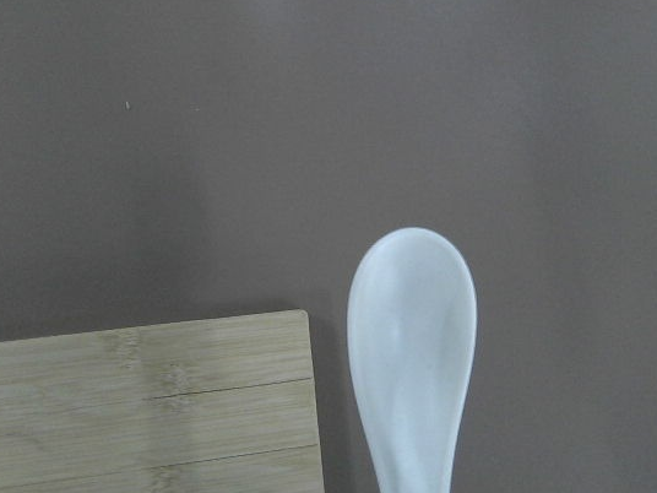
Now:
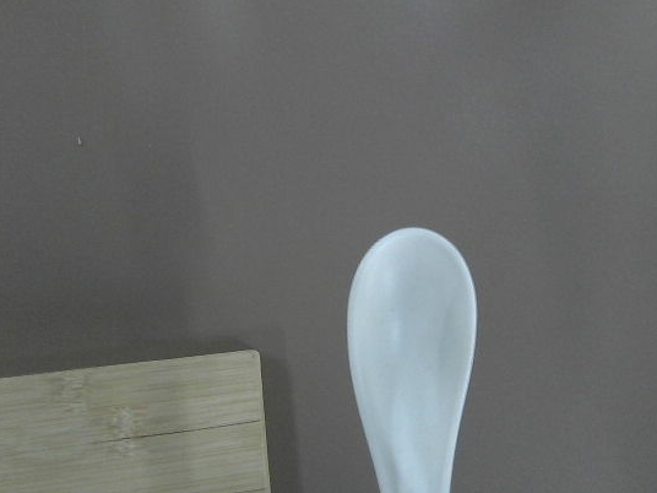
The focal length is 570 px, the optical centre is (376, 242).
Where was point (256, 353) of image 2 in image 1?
[305, 313]
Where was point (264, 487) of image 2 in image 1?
[315, 443]
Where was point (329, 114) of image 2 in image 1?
[370, 79]
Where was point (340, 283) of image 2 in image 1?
hidden
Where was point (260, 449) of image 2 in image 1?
[310, 406]
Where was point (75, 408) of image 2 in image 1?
[130, 365]
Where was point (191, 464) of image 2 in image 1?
[244, 420]
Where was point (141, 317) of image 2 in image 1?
[190, 278]
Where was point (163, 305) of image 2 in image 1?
[212, 267]
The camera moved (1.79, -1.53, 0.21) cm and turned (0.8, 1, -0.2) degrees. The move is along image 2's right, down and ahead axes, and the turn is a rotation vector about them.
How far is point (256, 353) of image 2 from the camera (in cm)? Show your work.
In image 1: (305, 313)
Lens distortion: small
With the camera's turn undone = (305, 313) rotated by (-0.8, -1, 0.2) degrees = (294, 321)
Shift in x = 294 - 256 = 38 px
Pixels from centre = 294 - 376 = -82 px
Depth = (focal length * move right - pixels from centre * move ahead) / shift = (570 * 1.79 - (-82) * 0.21) / 38 = (1020.3 - (-17.22)) / 38 = 1037.52 / 38 = 27.3 cm
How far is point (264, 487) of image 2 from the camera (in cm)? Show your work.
In image 1: (315, 443)
Lens distortion: small
With the camera's turn undone = (315, 443) rotated by (-0.8, -1, 0.2) degrees = (304, 452)
Shift in x = 304 - 264 = 40 px
Pixels from centre = 304 - 376 = -72 px
Depth = (focal length * move right - pixels from centre * move ahead) / shift = (570 * 1.79 - (-72) * 0.21) / 40 = (1020.3 - (-15.12)) / 40 = 1035.42 / 40 = 25.9 cm
